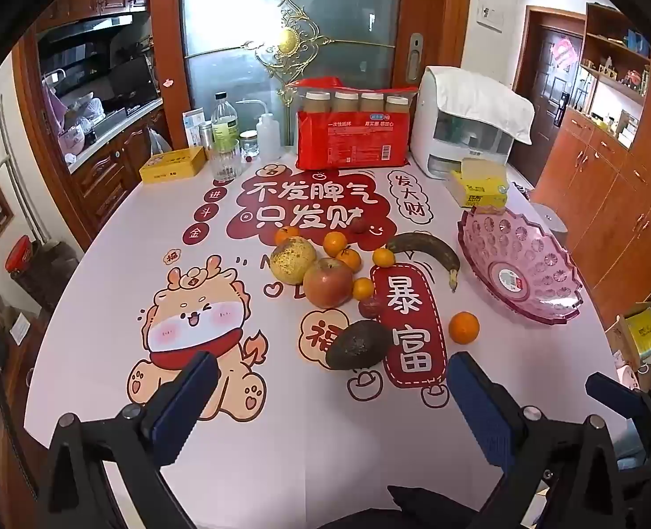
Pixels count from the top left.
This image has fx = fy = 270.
For the dark avocado @ 360,345 versus the red apple @ 327,283, closer to the camera is the dark avocado.
The estimated distance from the empty pink plastic bowl @ 521,269 to the yellow spotted pear @ 293,260 is 44.0 centimetres.
From the lens, the cloth @ 473,94 is about 46.5 centimetres away.
